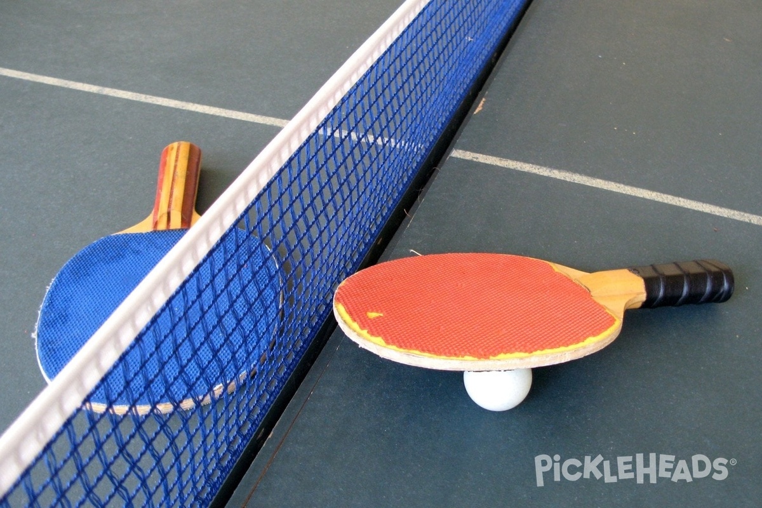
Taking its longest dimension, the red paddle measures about 240 millimeters.
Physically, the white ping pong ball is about 40 millimeters in length.
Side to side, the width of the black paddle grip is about 28 millimeters.
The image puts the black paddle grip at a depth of 700 millimeters.
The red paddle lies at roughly 647 millimeters from the camera.
